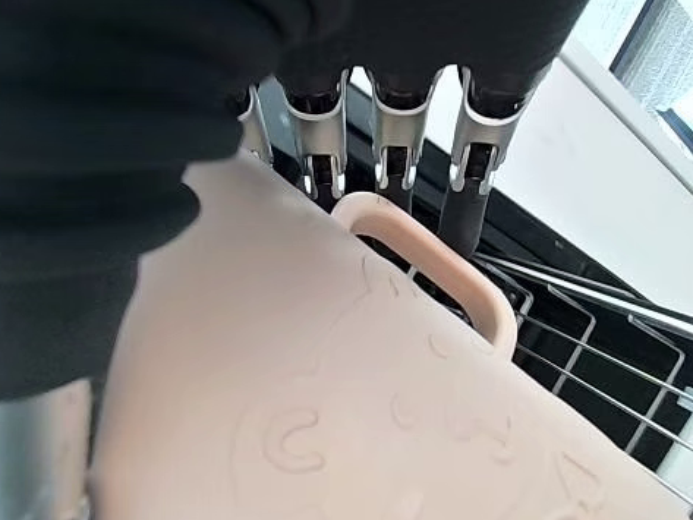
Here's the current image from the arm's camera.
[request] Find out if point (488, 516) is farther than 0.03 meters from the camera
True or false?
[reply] true
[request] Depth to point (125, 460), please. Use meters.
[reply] 0.063 meters
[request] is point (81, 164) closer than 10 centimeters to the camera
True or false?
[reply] true
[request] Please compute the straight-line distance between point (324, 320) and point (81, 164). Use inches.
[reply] 1.7 inches
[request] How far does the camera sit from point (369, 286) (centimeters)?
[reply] 8.4 centimeters
